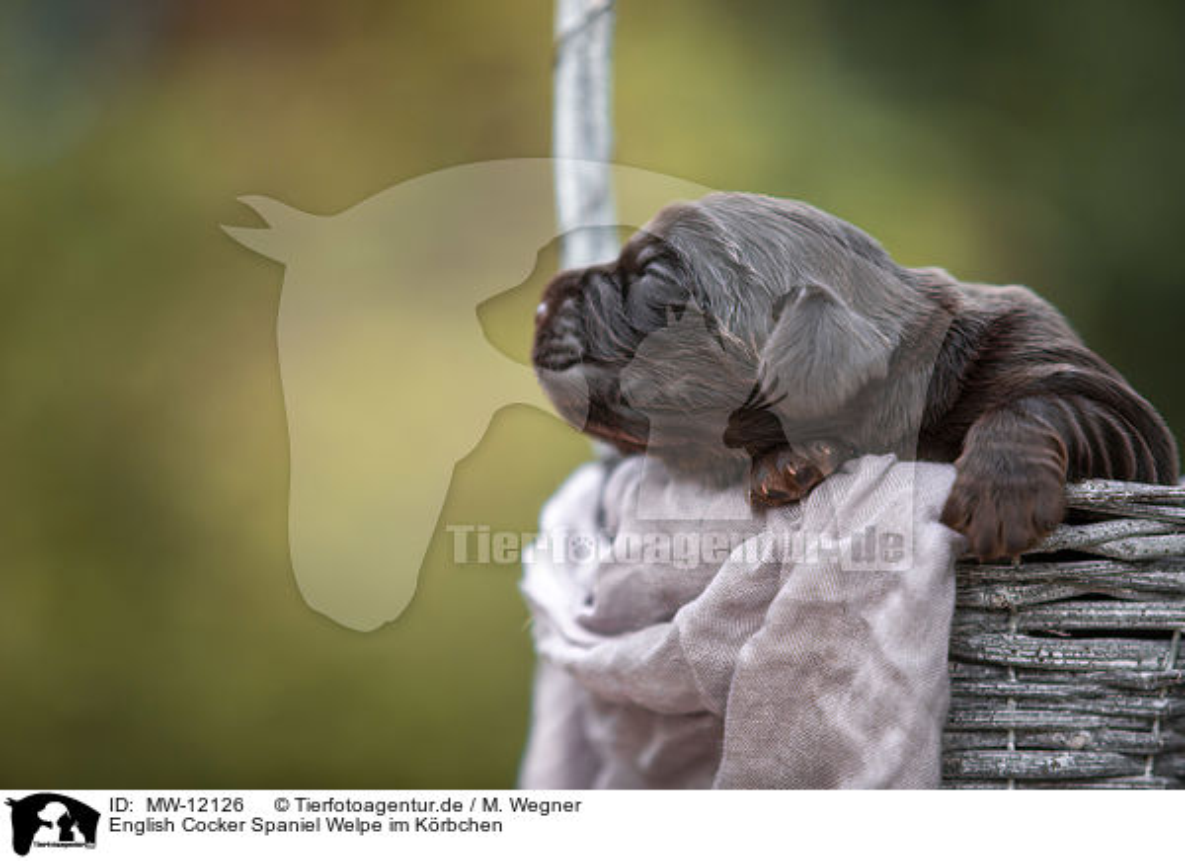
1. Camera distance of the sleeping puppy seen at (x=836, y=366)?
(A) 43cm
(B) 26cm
A
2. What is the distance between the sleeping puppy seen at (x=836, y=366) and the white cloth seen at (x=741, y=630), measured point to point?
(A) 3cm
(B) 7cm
B
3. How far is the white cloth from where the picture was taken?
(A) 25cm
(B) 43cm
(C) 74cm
B
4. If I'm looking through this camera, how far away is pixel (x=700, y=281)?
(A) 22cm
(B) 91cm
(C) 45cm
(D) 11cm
C
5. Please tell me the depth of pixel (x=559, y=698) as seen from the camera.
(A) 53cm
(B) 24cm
A
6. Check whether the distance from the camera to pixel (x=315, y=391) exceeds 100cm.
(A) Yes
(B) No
B
